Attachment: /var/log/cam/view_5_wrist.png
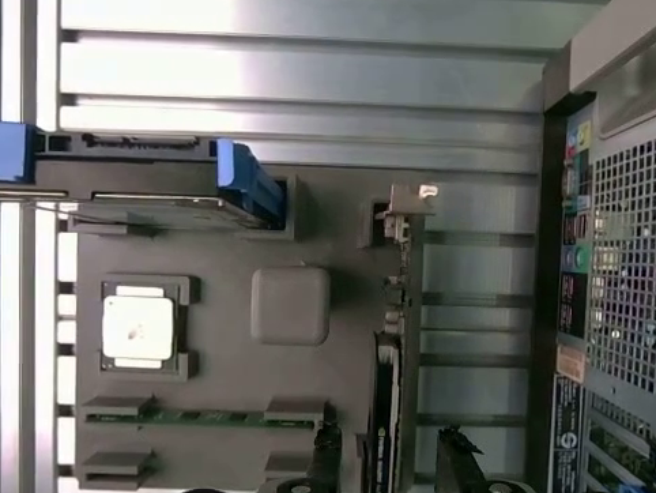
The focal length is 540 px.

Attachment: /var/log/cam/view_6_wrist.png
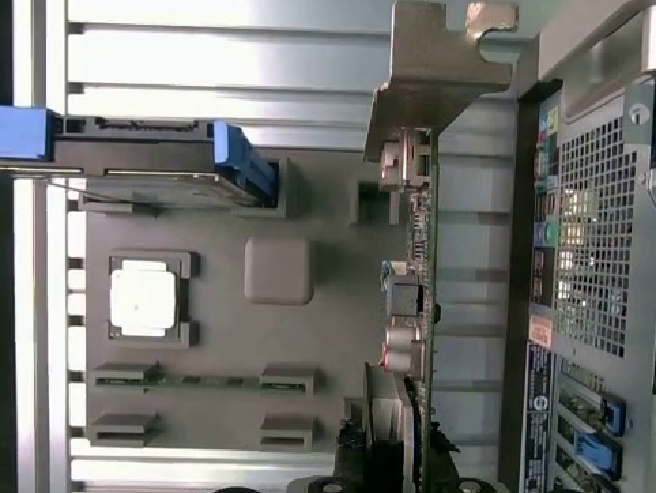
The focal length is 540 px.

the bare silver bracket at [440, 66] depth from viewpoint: 4 in.
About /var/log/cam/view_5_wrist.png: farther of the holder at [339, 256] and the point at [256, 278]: The holder at [339, 256].
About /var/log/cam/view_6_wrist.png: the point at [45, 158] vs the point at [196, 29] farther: The point at [196, 29].
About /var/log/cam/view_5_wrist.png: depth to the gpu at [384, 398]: 10 in.
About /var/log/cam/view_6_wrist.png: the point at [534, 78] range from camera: 13 in.
